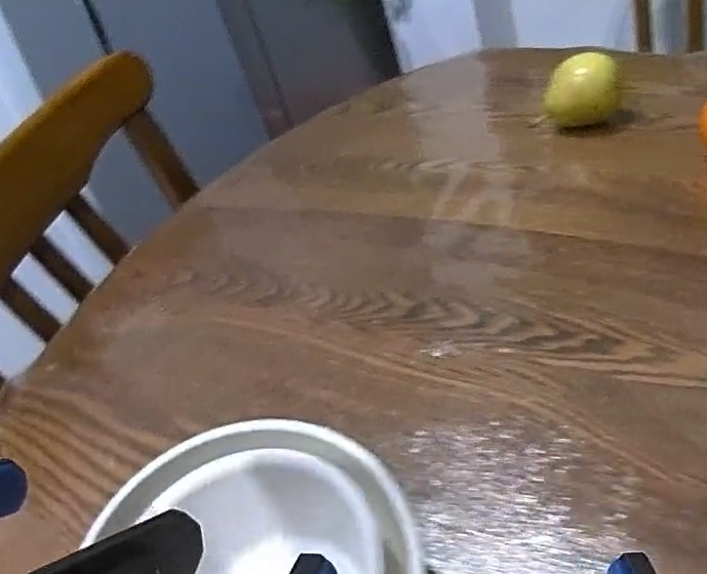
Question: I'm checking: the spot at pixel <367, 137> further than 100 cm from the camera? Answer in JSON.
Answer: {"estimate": false}

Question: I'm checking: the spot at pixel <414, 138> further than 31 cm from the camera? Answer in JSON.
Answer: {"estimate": true}

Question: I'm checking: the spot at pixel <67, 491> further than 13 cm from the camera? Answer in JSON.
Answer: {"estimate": true}

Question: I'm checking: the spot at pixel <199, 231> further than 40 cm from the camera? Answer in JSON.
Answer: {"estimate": true}

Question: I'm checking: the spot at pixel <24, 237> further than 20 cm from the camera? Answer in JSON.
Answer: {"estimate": true}

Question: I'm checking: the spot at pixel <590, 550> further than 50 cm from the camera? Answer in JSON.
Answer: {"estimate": false}

